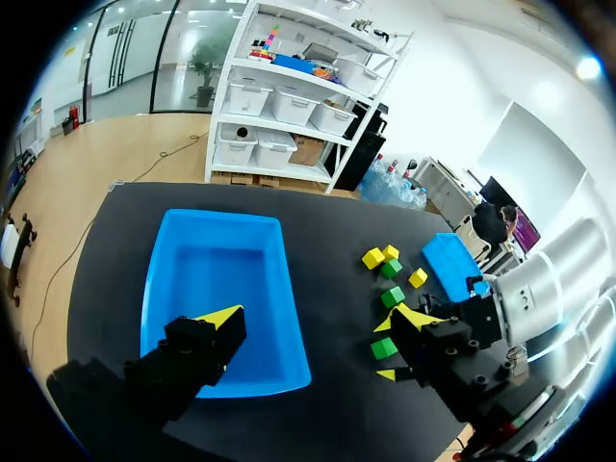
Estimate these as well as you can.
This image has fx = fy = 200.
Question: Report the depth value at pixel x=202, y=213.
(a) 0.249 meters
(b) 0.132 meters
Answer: a

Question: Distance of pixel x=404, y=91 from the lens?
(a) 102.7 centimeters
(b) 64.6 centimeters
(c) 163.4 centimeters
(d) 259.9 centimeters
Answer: c

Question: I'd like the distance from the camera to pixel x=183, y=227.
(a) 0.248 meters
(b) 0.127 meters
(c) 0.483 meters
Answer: a

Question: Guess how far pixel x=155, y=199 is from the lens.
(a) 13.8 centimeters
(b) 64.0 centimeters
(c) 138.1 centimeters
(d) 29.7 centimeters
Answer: d

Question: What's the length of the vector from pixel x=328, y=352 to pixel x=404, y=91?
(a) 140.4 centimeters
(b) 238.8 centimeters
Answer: b

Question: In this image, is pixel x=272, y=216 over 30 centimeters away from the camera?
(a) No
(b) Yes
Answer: b

